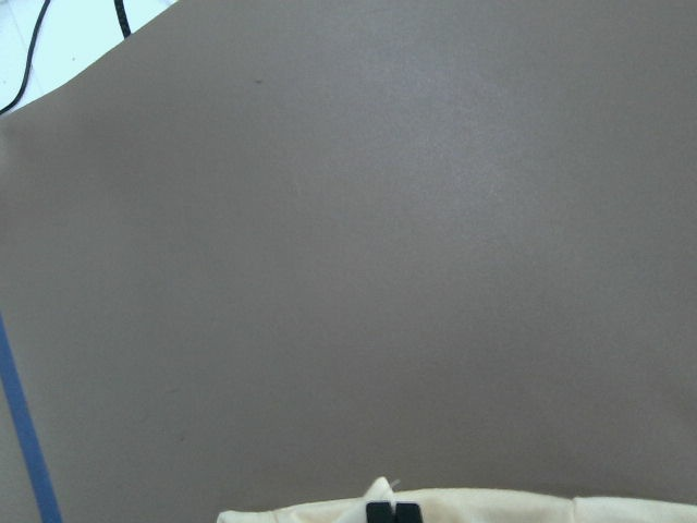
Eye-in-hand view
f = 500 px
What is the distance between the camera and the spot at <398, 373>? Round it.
0.21m.
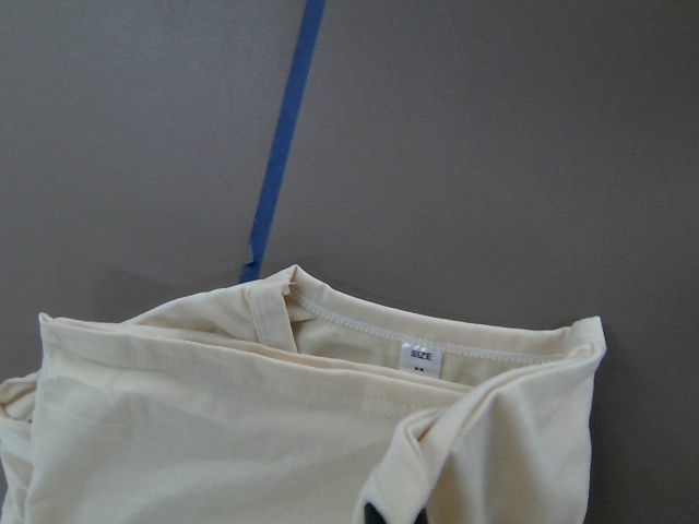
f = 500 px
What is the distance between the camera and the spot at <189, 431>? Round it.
0.27m.
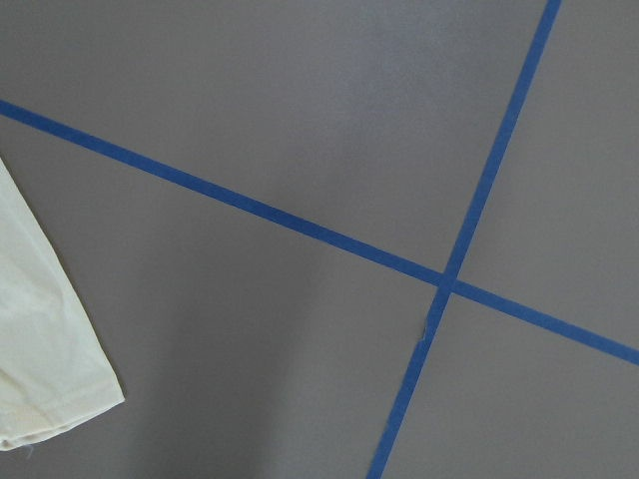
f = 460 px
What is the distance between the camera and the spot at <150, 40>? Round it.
0.34m.
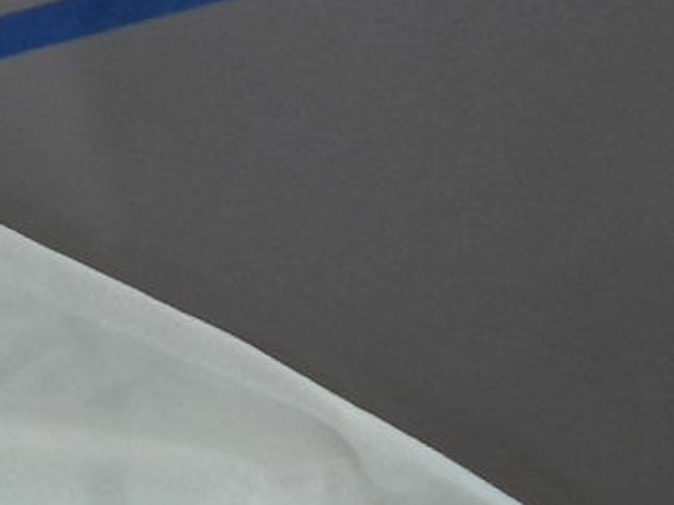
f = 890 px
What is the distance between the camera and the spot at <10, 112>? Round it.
0.21m.
